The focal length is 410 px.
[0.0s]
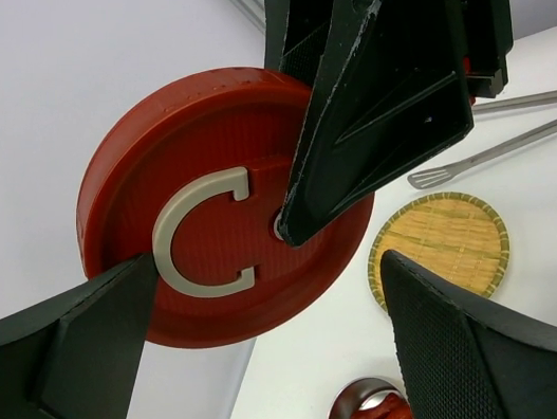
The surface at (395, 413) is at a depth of 43.9 cm.
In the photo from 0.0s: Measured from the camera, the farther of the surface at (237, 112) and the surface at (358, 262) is the surface at (358, 262).
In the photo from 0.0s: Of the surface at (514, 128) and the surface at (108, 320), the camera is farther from the surface at (514, 128).
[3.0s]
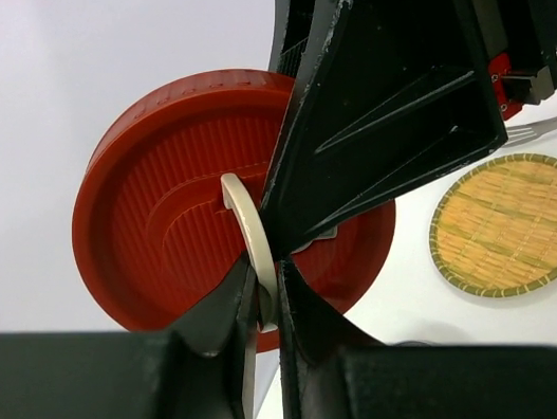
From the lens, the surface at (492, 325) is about 45.1 cm away.
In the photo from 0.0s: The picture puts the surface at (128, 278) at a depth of 11.9 cm.
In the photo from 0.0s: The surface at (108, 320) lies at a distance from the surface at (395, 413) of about 41.8 cm.
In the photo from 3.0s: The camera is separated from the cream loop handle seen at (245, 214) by 12.8 cm.
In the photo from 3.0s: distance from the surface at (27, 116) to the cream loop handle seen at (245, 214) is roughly 47.4 cm
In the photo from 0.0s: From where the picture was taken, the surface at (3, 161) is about 47.4 cm away.
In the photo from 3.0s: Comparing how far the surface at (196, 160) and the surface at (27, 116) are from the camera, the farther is the surface at (27, 116).
